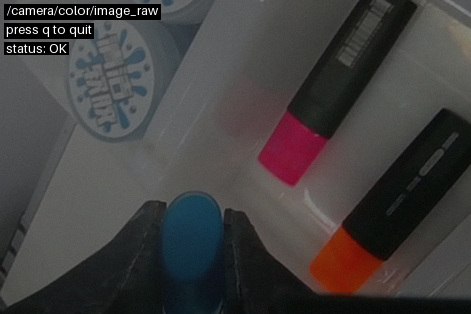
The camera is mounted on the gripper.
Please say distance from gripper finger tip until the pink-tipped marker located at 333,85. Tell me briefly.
121 millimeters, roughly.

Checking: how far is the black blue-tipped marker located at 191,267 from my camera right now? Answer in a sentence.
It's about 114 millimeters away.

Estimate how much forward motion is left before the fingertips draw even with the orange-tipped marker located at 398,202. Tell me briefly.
About 51 millimeters along the axis.

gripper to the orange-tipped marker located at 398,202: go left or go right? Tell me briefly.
Right, I think.

